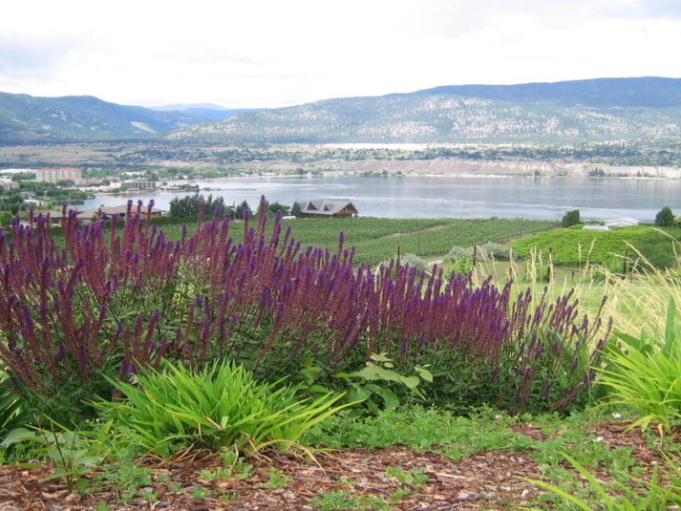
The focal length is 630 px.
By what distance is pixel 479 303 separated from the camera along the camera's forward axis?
3626mm

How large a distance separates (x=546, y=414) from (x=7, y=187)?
3040 inches

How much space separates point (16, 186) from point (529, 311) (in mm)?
77276

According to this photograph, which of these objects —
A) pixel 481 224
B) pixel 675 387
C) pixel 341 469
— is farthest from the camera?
pixel 481 224

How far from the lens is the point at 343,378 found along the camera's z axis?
3.44 metres

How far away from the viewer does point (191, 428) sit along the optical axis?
8.38ft

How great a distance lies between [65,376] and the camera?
2.96 meters

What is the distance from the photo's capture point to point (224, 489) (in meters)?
2.14

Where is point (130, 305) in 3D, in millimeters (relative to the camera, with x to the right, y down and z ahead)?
(-1018, 243, 3195)

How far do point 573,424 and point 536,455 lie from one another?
2.12ft

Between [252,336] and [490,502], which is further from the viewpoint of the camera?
[252,336]

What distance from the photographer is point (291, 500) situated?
6.78 ft

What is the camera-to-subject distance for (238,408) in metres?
2.53

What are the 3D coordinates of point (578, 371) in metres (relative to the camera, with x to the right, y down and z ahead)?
(1.48, 0.72, 3.84)

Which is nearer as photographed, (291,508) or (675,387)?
(291,508)

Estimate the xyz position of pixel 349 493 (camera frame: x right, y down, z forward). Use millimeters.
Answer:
(30, 790, 2113)

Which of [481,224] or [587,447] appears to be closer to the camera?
[587,447]

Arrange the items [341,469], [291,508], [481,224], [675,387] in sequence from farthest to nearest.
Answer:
[481,224], [675,387], [341,469], [291,508]

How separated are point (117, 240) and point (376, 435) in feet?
5.40

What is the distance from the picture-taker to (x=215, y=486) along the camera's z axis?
7.11 feet

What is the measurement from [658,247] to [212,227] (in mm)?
39131

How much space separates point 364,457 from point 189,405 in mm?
723

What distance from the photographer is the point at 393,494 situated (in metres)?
2.12
